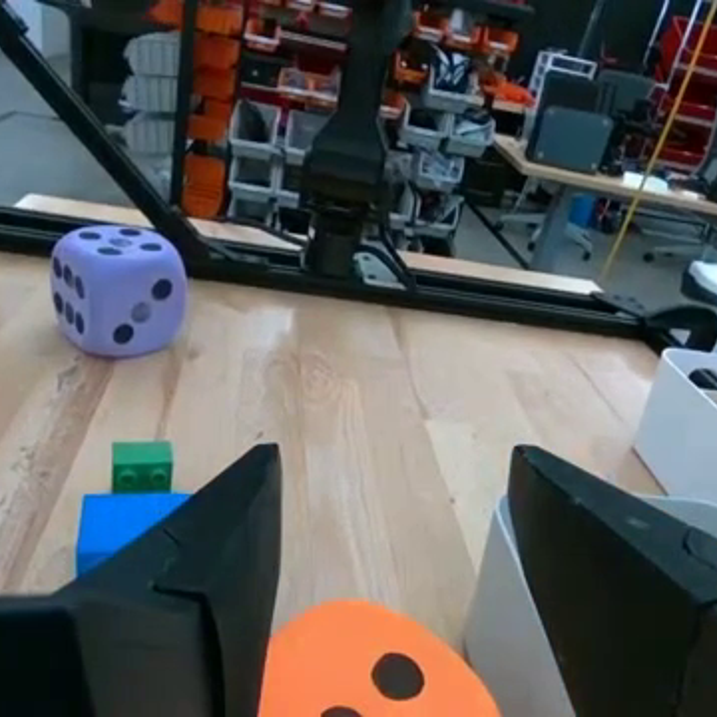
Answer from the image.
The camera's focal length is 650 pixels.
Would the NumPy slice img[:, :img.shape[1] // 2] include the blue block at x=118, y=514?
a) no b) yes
b
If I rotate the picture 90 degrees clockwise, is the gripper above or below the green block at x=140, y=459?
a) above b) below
b
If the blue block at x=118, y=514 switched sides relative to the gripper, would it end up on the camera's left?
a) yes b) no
b
